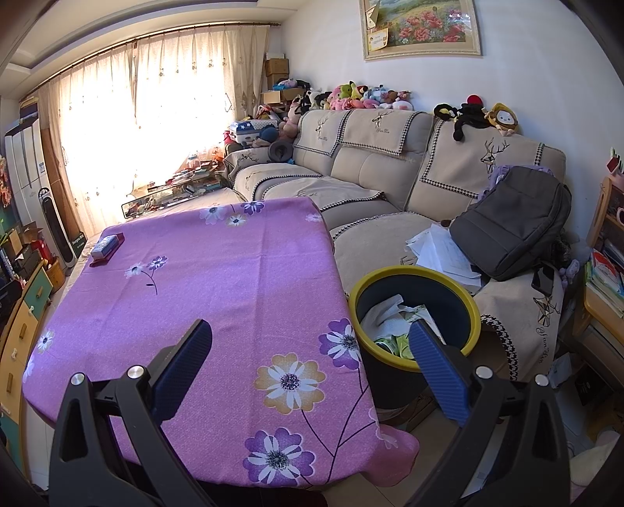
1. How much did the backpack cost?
The photo doesn't show what the backpack cost, so I can't tell.
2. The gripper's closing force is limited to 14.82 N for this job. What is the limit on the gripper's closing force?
14.82 N
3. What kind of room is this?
A living room
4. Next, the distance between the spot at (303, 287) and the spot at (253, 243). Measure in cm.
16.0 cm
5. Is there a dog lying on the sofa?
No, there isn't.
